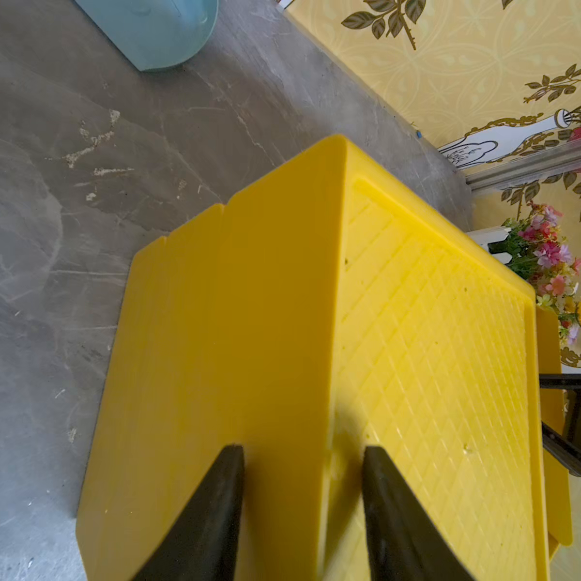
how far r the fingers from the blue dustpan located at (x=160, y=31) 340 mm.
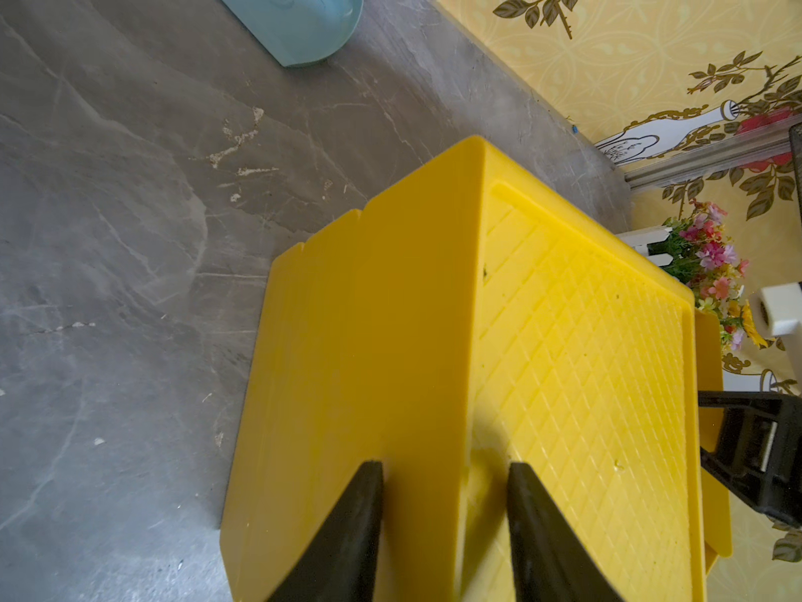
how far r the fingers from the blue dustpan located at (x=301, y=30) 337 mm.
